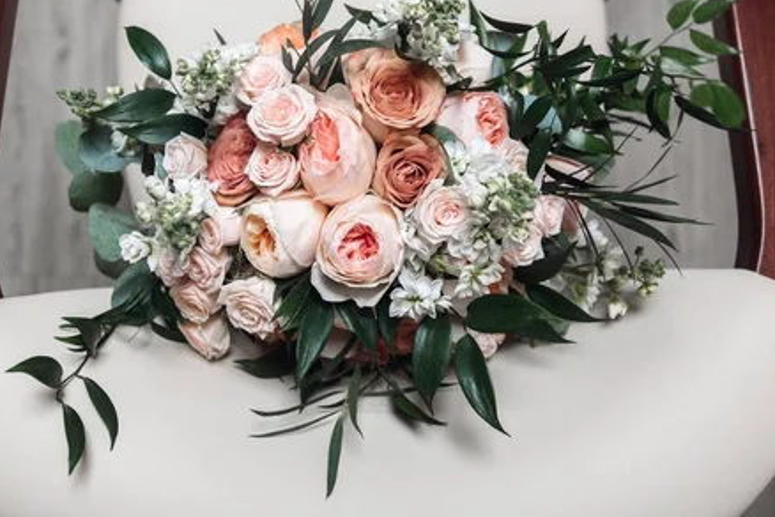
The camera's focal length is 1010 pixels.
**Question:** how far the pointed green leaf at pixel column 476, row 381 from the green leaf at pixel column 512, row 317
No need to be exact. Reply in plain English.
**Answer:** Estimated: 0.04 m.

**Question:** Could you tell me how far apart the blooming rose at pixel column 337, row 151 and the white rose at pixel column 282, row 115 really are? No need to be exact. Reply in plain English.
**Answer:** Just about 0.04 m.

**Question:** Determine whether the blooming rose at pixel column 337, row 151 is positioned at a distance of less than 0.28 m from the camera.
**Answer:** No.

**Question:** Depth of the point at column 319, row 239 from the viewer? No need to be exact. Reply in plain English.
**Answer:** About 0.60 m.

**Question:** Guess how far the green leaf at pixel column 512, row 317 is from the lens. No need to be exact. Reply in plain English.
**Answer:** The green leaf at pixel column 512, row 317 sits about 0.57 m away.

